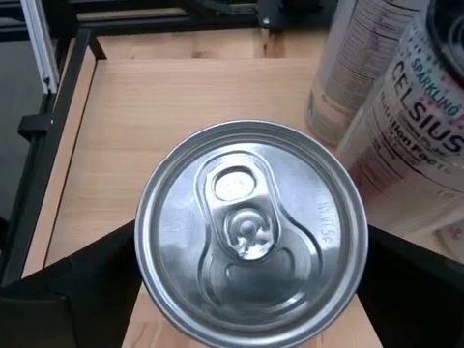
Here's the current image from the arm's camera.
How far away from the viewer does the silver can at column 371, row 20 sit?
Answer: Roughly 0.138m
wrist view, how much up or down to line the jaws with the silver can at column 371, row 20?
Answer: Up: 0.072m
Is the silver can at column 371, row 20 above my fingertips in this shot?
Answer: Yes
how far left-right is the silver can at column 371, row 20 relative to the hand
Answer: Right: 0.058m
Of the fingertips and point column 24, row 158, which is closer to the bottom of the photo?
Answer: The fingertips
